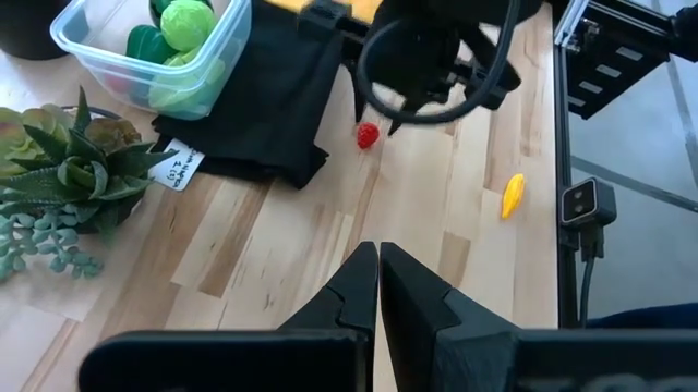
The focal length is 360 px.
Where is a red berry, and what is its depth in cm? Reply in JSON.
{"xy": [369, 134], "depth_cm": 38.5}
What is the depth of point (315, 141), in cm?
38.1
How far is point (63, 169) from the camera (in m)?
0.203
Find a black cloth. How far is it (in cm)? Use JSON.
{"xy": [253, 136], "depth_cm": 35.4}
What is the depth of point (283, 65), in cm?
40.5
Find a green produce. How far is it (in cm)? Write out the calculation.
Pixel: (148, 48)
Opposite edges: (128, 38), (175, 50)
Size in pixels = √((175 - 128)² + (50 - 38)²) = 49 px
Real size ≈ 4.7 cm
Depth = focal length × real size / size in pixels = 360 × 4.7 / 49 = 34.5 cm
